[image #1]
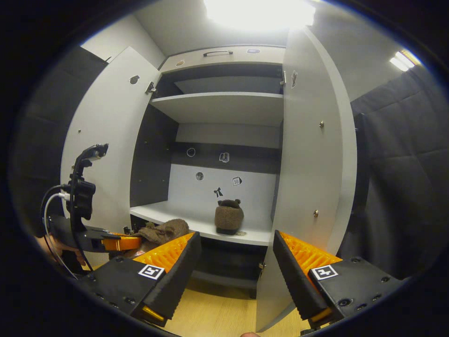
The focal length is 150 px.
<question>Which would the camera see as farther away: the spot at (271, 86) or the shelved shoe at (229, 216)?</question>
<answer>The spot at (271, 86).</answer>
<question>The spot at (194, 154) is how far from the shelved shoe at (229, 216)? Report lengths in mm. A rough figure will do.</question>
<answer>446 mm.</answer>
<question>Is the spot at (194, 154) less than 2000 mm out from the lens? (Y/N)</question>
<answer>Y.</answer>
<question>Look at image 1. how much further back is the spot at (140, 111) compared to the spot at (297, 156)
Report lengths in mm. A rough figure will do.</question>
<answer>240 mm.</answer>
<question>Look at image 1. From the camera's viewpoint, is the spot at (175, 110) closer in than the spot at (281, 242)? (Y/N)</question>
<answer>N.</answer>
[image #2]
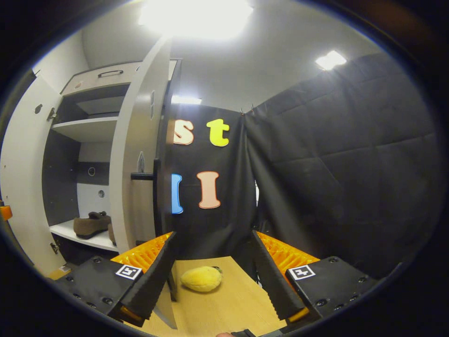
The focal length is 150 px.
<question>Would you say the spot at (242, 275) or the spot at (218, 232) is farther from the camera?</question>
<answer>The spot at (218, 232).</answer>
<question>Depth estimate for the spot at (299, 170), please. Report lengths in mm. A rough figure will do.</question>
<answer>806 mm.</answer>
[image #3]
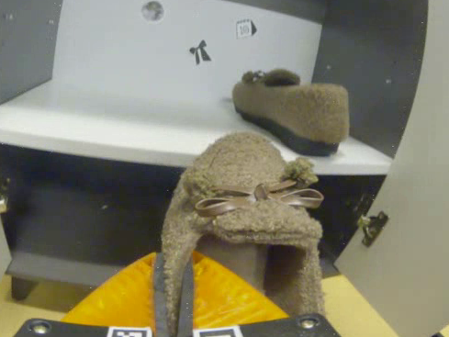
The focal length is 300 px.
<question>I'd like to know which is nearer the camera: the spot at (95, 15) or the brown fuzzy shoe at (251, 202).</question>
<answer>The brown fuzzy shoe at (251, 202).</answer>
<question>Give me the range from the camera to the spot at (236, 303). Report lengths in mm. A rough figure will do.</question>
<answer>107 mm.</answer>
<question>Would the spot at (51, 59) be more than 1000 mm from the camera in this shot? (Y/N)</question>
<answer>N.</answer>
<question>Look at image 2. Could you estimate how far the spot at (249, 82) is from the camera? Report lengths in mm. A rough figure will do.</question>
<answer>1213 mm.</answer>
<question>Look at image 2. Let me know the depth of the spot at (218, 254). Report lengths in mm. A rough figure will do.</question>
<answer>1068 mm.</answer>
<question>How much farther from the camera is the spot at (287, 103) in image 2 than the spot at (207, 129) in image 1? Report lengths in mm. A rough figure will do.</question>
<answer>193 mm.</answer>
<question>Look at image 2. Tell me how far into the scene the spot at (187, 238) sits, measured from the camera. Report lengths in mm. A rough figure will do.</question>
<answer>1018 mm.</answer>
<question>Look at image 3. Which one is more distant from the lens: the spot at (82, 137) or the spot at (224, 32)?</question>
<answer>The spot at (224, 32).</answer>
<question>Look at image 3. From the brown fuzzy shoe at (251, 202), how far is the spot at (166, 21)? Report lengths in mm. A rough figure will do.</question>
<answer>454 mm.</answer>
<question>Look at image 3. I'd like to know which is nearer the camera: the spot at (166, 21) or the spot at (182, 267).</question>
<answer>The spot at (182, 267).</answer>
